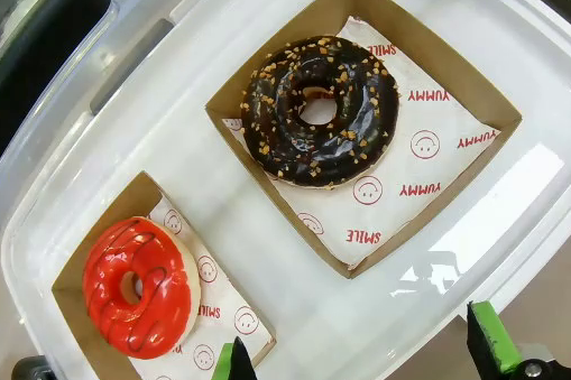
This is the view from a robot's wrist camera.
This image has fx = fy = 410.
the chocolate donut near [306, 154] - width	9.2 centimetres.
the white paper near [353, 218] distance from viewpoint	23.4 centimetres.
